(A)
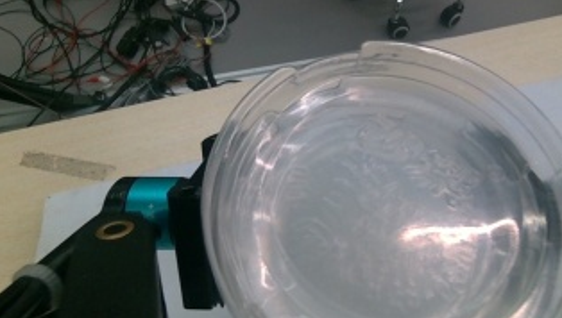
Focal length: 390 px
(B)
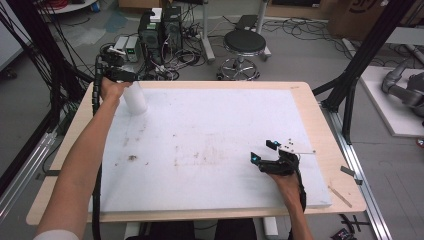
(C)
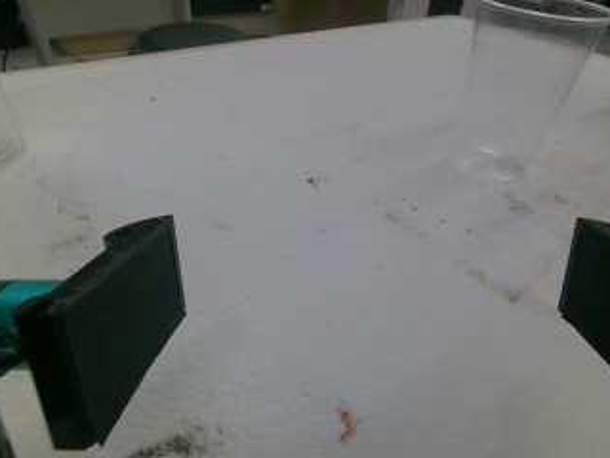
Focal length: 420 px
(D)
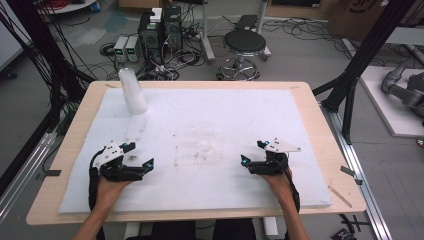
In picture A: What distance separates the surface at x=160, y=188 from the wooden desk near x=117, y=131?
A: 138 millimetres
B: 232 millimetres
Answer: B
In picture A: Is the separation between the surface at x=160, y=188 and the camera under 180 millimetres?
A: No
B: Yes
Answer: B
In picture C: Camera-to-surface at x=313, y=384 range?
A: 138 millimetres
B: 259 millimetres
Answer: A
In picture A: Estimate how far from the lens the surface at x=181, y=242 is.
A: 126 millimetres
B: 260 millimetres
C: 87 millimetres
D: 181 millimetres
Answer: C
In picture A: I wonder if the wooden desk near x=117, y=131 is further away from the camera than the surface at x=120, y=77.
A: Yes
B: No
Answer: B
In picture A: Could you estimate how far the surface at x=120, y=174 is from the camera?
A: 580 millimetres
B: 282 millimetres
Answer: B
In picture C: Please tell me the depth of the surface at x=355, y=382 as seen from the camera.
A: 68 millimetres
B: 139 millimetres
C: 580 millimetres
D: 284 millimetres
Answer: B
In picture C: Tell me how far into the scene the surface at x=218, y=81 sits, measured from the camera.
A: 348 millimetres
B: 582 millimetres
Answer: A
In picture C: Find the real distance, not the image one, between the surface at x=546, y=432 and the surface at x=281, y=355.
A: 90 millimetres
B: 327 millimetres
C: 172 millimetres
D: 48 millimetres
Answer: A
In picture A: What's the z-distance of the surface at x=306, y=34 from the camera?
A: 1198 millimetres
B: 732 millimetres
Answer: A
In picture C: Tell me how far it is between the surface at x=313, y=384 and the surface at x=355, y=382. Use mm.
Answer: 14 millimetres
